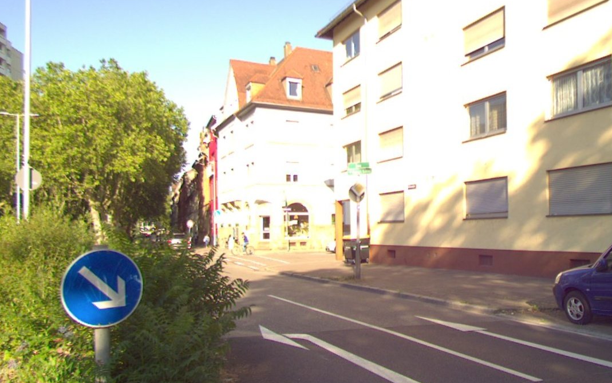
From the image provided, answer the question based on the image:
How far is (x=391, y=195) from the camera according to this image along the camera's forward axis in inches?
1004

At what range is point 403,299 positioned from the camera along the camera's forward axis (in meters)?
14.3

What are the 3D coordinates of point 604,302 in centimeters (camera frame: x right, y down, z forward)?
(493, 178, 878)

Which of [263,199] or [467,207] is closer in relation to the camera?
[467,207]

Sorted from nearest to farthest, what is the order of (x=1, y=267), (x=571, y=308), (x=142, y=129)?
(x=1, y=267) → (x=571, y=308) → (x=142, y=129)

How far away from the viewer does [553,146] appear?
15852 mm

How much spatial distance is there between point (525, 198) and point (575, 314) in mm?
8029

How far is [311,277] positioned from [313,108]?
93.8 feet

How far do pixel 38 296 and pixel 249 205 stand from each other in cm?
4296

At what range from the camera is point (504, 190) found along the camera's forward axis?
710 inches

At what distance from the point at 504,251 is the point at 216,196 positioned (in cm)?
4643

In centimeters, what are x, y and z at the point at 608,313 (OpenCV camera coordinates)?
(497, 195, 875)

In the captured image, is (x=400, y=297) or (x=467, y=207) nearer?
(x=400, y=297)

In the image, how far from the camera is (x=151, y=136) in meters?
48.4

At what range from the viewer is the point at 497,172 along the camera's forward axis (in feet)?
60.0

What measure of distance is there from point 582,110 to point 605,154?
157cm

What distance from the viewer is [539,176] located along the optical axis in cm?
1634

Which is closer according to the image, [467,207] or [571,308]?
[571,308]

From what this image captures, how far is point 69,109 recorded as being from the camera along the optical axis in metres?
42.5

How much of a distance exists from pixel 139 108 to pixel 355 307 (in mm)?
36093

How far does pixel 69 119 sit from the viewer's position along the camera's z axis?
42.0 metres

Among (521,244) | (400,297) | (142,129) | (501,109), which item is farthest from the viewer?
(142,129)

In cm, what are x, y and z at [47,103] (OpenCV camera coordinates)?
(-1766, -586, 4331)
